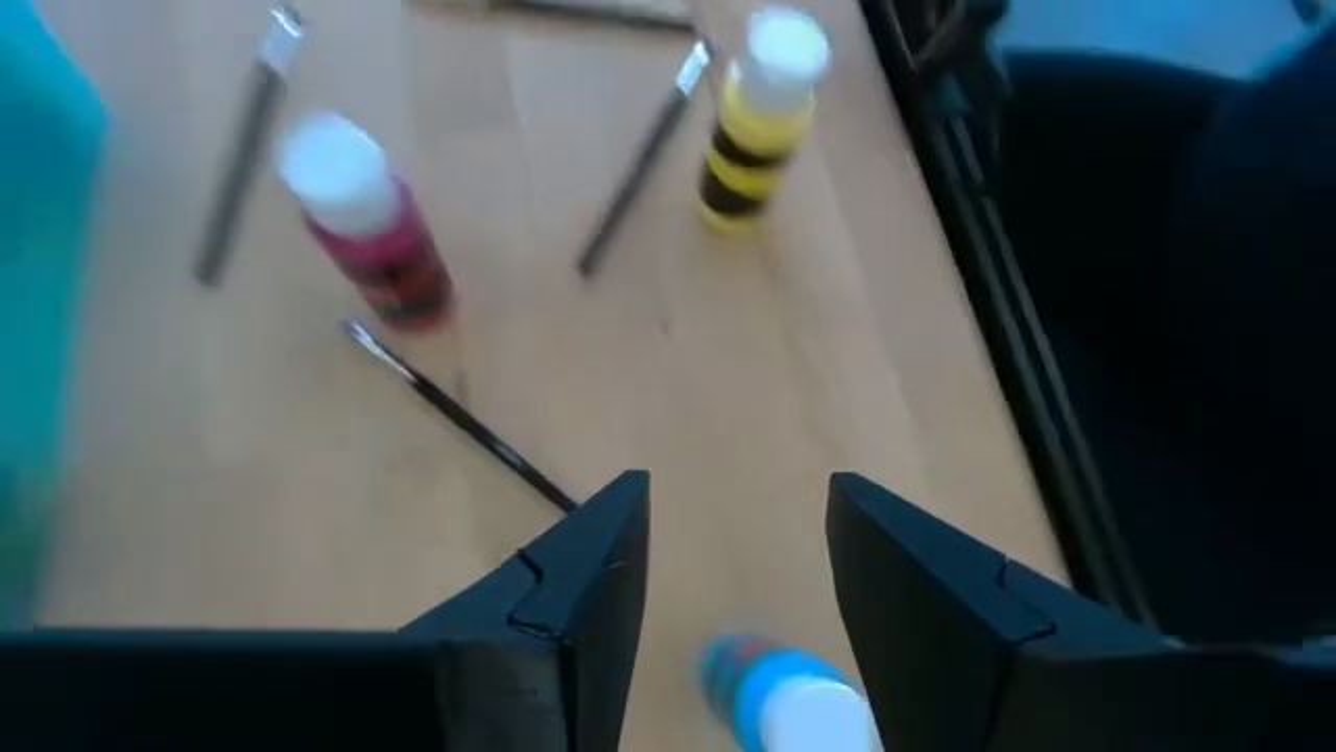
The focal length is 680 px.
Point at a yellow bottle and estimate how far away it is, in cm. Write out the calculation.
Position in the image: (767, 103)
Endpoints: (721, 109), (805, 135)
Size in the image = √((805 - 721)² + (135 - 109)²) = 88 px
True size ≈ 3.1 cm
Distance from the camera = focal length · true size / size in the image = 680 · 3.1 / 88 = 24.0 cm
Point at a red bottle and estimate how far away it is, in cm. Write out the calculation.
Position in the image: (360, 207)
Endpoints: (327, 251), (410, 195)
Size in the image = √((410 - 327)² + (251 - 195)²) = 100 px
True size ≈ 3.1 cm
Distance from the camera = focal length · true size / size in the image = 680 · 3.1 / 100 = 21.1 cm
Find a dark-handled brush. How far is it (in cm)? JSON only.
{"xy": [420, 383], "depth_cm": 26.8}
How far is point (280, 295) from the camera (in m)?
0.276
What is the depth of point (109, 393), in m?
0.257
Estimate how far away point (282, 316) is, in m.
0.273
